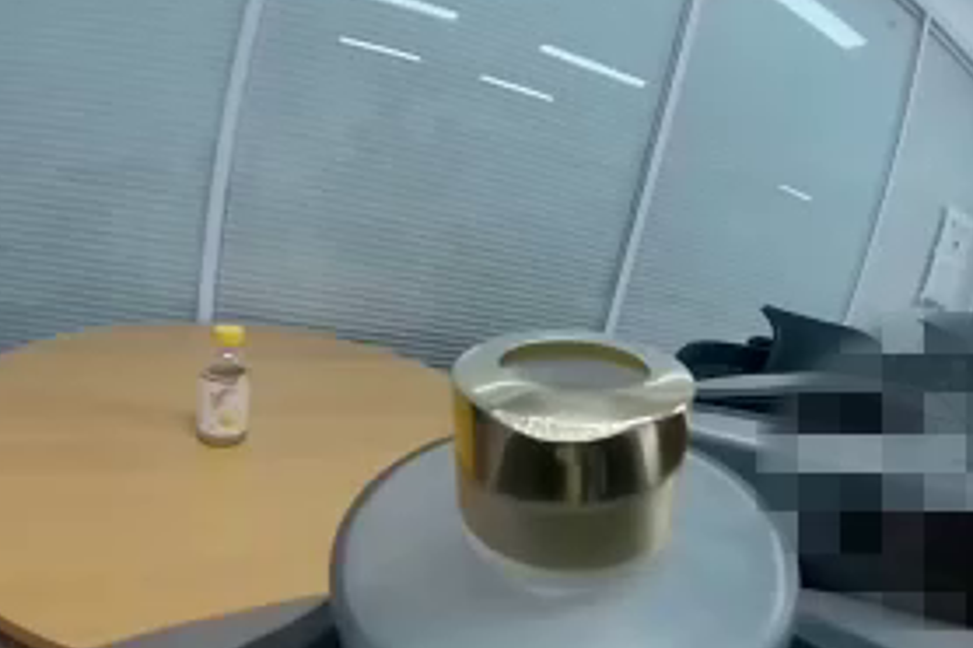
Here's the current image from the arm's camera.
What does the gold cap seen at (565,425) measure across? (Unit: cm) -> Roughly 2.4 cm.
